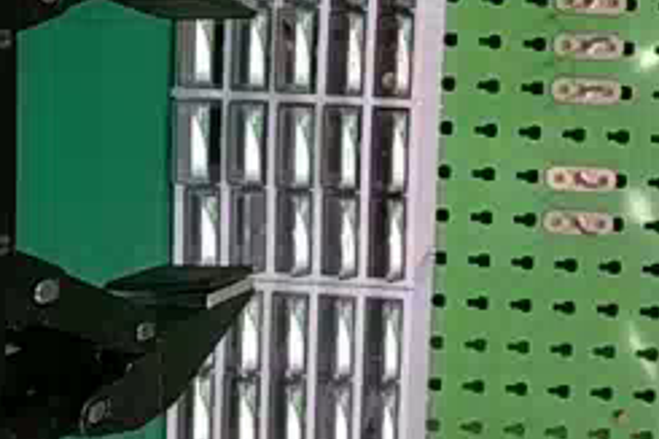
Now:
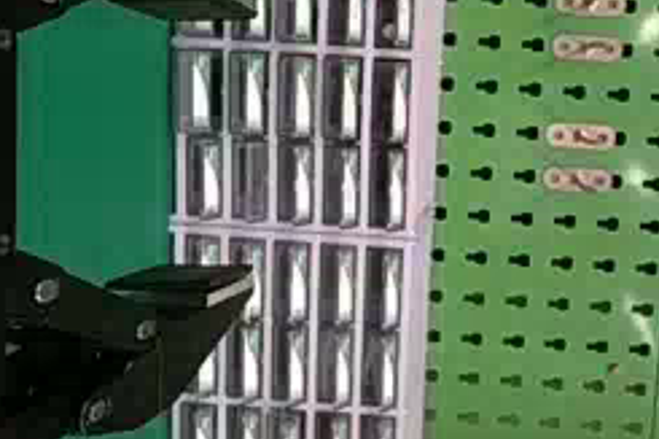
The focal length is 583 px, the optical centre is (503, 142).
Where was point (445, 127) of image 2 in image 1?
[444, 171]
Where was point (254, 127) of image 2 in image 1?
[252, 178]
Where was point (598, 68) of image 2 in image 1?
[597, 111]
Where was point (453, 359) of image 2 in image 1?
[454, 408]
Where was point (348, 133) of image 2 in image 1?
[347, 182]
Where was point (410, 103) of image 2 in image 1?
[409, 152]
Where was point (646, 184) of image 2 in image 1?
[648, 226]
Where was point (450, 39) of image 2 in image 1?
[449, 82]
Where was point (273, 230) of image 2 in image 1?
[270, 281]
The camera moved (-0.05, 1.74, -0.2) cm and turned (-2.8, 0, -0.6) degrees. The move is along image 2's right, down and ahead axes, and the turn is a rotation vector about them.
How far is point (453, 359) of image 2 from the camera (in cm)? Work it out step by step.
In image 1: (454, 408)
Lens distortion: small
Corrected for the turn = (454, 408) rotated by (2.8, 0, 0.6) degrees = (452, 374)
Disparity in y = 374 − 359 = 15 px
Pixels from centre = 374 − 142 = 232 px
Depth = (focal length × move down − pixels from centre × move ahead) ÷ disparity = (583 × 1.74 − 232 × (-0.2)) ÷ 15 = (1014.42 − (-46.4)) ÷ 15 = 1060.82 ÷ 15 = 70.7 cm
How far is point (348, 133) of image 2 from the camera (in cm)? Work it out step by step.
In image 1: (347, 182)
Lens distortion: small
Corrected for the turn = (347, 182) rotated by (2.8, 0, 0.6) degrees = (347, 152)
Disparity in y = 152 − 133 = 19 px
Pixels from centre = 152 − 142 = 10 px
Depth = (focal length × move down − pixels from centre × move ahead) ÷ disparity = (583 × 1.74 − 10 × (-0.2)) ÷ 19 = (1014.42 − (-2)) ÷ 19 = 1016.42 ÷ 19 = 53.5 cm
